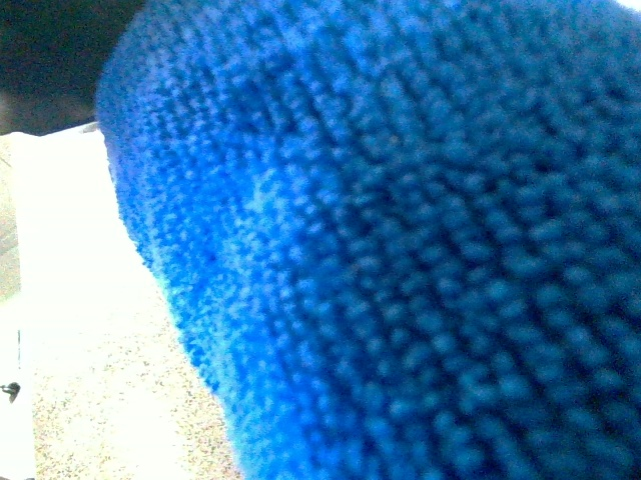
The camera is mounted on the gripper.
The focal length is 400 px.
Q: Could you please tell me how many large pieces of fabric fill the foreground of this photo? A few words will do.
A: Just one
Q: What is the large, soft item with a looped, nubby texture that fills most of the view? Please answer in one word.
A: Towel
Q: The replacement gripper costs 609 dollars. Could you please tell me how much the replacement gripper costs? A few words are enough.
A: 609 dollars
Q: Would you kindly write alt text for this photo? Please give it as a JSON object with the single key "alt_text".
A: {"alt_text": "Close-up of bright blue, nubby fabric covering most of the view, with an overexposed white area and a speckled surface at the left."}
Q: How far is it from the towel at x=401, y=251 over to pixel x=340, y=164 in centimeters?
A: 1.6 cm
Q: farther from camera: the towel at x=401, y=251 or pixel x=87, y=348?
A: Pixel x=87, y=348
